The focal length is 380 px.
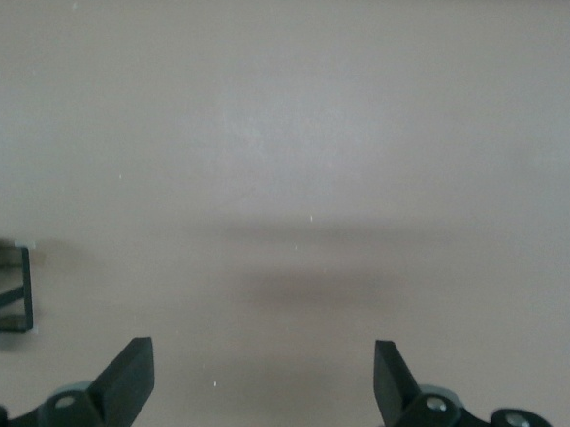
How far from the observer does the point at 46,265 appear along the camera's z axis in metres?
0.574

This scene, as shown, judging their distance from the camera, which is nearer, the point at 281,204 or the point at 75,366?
the point at 281,204

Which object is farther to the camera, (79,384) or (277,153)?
(79,384)

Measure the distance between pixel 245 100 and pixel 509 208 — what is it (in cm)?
41.7

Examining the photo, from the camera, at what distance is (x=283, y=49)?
1.732 ft

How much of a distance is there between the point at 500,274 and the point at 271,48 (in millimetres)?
473

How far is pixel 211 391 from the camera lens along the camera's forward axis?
58.8 centimetres

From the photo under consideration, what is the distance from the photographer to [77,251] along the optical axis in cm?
57.0

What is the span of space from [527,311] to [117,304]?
2.052 feet

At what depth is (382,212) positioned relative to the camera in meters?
0.549

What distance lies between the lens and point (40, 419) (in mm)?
103

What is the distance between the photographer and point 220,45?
53.0 centimetres

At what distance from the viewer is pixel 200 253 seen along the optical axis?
0.564 meters

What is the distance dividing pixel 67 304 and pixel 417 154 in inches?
22.61

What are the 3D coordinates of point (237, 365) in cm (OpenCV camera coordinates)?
(-7.2, 23.6, 58.2)

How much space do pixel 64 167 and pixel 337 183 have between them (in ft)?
1.324

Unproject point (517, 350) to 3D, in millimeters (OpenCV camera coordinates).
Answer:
(357, 210, 566)

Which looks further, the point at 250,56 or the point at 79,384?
the point at 79,384

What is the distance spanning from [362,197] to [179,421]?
455mm

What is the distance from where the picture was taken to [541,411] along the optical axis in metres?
0.575

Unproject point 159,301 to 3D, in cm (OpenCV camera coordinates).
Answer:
(-19.1, 13.4, 57.5)
